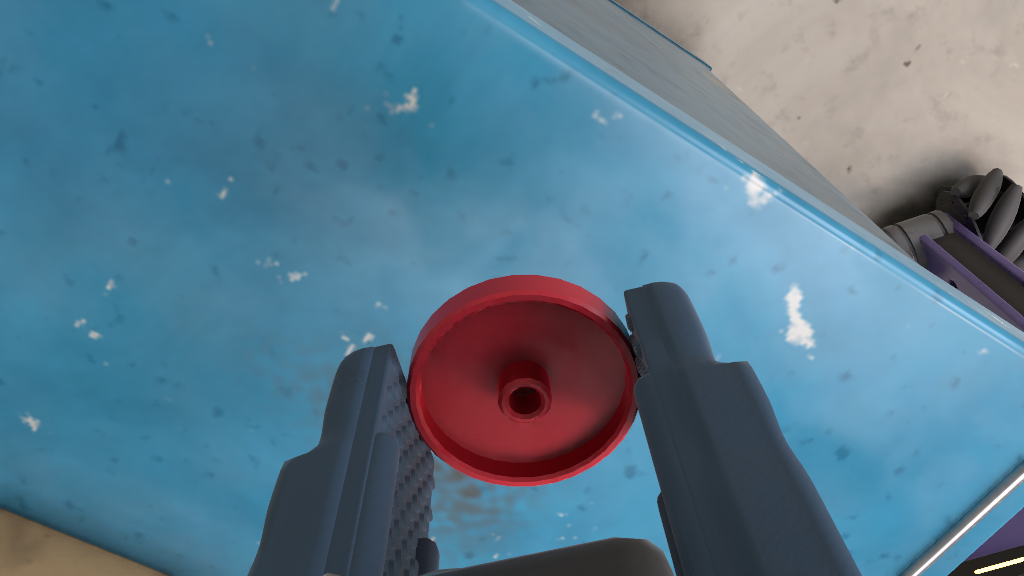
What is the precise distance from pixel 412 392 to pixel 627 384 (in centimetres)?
3.9

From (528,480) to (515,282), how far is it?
40 mm

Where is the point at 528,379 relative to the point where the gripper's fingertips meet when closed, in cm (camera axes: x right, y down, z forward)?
(0.1, -0.1, -1.0)

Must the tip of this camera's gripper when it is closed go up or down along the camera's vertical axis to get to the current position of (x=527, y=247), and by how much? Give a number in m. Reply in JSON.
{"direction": "up", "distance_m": 0.028}

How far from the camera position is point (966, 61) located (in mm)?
756

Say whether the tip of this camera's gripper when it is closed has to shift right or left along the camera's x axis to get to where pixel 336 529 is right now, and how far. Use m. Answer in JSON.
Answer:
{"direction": "left", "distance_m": 0.025}

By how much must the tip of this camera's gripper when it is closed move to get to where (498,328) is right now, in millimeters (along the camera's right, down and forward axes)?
(-5, -10, -7)

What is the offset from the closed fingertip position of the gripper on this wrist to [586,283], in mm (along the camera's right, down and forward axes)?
(18, -18, 74)

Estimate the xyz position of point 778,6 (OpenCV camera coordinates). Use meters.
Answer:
(0.230, -0.243, 0.731)

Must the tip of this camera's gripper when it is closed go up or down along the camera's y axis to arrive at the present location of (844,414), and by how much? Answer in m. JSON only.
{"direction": "down", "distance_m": 0.021}

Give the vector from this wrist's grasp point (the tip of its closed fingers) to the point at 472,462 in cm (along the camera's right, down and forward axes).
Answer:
(-1.0, 1.6, 0.2)

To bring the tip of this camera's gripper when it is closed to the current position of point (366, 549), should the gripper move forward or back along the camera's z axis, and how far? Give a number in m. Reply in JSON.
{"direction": "back", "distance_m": 0.050}

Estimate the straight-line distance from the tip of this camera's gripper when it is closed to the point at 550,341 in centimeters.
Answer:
1.0

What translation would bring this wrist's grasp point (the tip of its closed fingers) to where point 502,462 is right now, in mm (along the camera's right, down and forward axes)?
(-4, 17, 6)

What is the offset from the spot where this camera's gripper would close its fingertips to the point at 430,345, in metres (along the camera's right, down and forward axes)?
(-0.016, -0.007, -0.012)

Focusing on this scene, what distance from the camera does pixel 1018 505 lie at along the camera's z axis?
27.0 cm

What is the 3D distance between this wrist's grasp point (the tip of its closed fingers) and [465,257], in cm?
7.6

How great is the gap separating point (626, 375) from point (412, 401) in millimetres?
39

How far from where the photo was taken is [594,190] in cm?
22.0

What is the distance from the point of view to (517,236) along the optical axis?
0.738 feet
